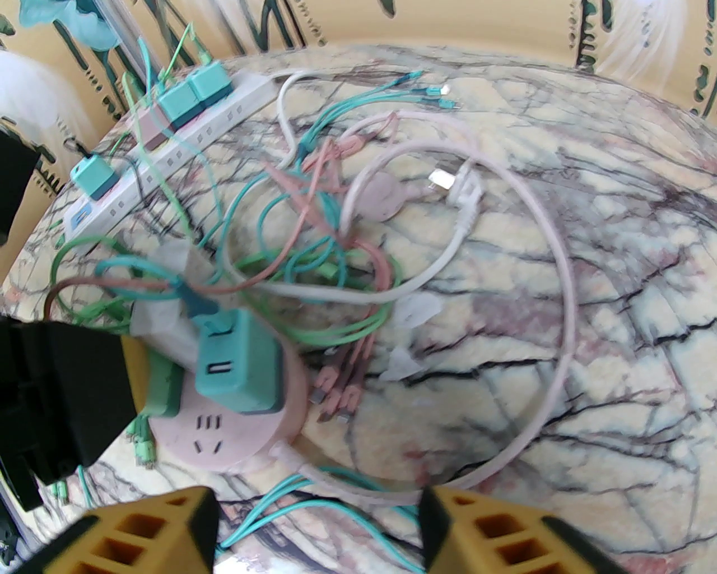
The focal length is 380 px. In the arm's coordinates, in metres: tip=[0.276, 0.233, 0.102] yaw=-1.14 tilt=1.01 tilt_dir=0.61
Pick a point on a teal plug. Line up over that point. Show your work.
Teal plug: at (240, 373)
Where the gripper would land: (382, 477)
Gap right in the image ≈ -0.049 m
Gap up in the image ≈ 0.044 m
Image right, in the arm's axes = (cos(yaw), sin(yaw)) = (cos(-1.14), sin(-1.14)) = (0.418, -0.909)
Image up, in the arm's axes = (-sin(yaw), cos(yaw)) = (0.909, 0.418)
Move = gap right × image right + gap up × image up = -0.049 × (0.418, -0.909) + 0.044 × (0.909, 0.418) = (0.020, 0.063) m
Target = tip + move = (0.276, 0.233) + (0.020, 0.063) = (0.296, 0.296) m
Distance to move = √(0.020² + 0.063²) = 0.066 m
Lined up to begin with (within 0.02 m)? 0.066 ≥ 0.02, so no
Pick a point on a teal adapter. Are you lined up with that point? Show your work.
Teal adapter: at (210, 82)
Where the gripper would land: (382, 477)
Gap right in the image ≈ -0.149 m
Gap up in the image ≈ 0.375 m
Image right, in the arm's axes = (cos(yaw), sin(yaw)) = (cos(-1.14), sin(-1.14)) = (0.418, -0.909)
Image up, in the arm's axes = (-sin(yaw), cos(yaw)) = (0.909, 0.418)
Move = gap right × image right + gap up × image up = -0.149 × (0.418, -0.909) + 0.375 × (0.909, 0.418) = (0.279, 0.292) m
Target = tip + move = (0.276, 0.233) + (0.279, 0.292) = (0.555, 0.525) m
Distance to move = √(0.279² + 0.292²) = 0.404 m
Lined up (within 0.02 m)? 0.404 ≥ 0.02, so no
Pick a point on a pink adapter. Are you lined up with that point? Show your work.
Pink adapter: at (210, 437)
Where the gripper would land: (382, 477)
Gap right in the image ≈ -0.087 m
Gap up in the image ≈ 0.020 m
Image right, in the arm's axes = (cos(yaw), sin(yaw)) = (cos(-1.14), sin(-1.14)) = (0.418, -0.909)
Image up, in the arm's axes = (-sin(yaw), cos(yaw)) = (0.909, 0.418)
Move = gap right × image right + gap up × image up = -0.087 × (0.418, -0.909) + 0.020 × (0.909, 0.418) = (-0.018, 0.087) m
Target = tip + move = (0.276, 0.233) + (-0.018, 0.087) = (0.258, 0.320) m
Distance to move = √((-0.018)² + 0.087²) = 0.089 m
Lined up (within 0.02 m)? 0.089 ≥ 0.02, so no
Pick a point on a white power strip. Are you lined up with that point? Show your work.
White power strip: at (85, 218)
Where the gripper would land: (382, 477)
Gap right in the image ≈ -0.299 m
Gap up in the image ≈ 0.239 m
Image right, in the arm's axes = (cos(yaw), sin(yaw)) = (cos(-1.14), sin(-1.14)) = (0.418, -0.909)
Image up, in the arm's axes = (-sin(yaw), cos(yaw)) = (0.909, 0.418)
Move = gap right × image right + gap up × image up = -0.299 × (0.418, -0.909) + 0.239 × (0.909, 0.418) = (0.092, 0.372) m
Target = tip + move = (0.276, 0.233) + (0.092, 0.372) = (0.368, 0.605) m
Distance to move = √(0.092² + 0.372²) = 0.383 m
Lined up (within 0.02 m)? 0.383 ≥ 0.02, so no
